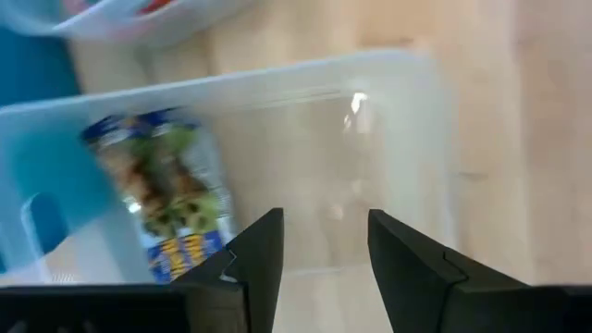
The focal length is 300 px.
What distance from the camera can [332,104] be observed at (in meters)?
0.188

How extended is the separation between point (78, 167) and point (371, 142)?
17.6cm

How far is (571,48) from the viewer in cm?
17.3

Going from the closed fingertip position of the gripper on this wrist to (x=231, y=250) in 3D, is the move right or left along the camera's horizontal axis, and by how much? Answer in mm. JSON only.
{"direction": "left", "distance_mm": 26}

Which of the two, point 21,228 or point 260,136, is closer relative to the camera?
point 21,228

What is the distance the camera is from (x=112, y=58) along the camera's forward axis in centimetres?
19.2

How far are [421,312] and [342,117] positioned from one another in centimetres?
13.8

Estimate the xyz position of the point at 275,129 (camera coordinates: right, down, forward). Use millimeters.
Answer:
(-15, -26, 194)

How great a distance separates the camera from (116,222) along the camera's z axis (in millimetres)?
213

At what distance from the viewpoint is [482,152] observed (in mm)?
187

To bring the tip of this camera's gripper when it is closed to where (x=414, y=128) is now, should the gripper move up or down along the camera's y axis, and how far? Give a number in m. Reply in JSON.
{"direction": "up", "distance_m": 0.045}

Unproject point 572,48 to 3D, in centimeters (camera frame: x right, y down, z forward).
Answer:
(15.9, -7.0, 17.3)

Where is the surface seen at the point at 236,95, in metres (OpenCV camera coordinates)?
(-0.040, -0.047, 0.191)

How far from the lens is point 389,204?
19.7 centimetres

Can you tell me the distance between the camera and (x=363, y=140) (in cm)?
19.1

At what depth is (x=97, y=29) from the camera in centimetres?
18.7

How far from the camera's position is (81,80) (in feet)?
0.642

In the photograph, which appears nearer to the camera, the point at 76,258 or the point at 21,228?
the point at 21,228

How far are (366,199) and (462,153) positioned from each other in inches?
2.60

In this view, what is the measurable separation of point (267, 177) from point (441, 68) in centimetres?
12.7

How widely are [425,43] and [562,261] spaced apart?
16.9cm

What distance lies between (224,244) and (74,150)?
0.101m

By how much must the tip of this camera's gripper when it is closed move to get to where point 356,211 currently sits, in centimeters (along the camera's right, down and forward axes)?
(2.9, 0.9, 9.0)

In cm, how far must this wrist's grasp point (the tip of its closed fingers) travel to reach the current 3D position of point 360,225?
9.9
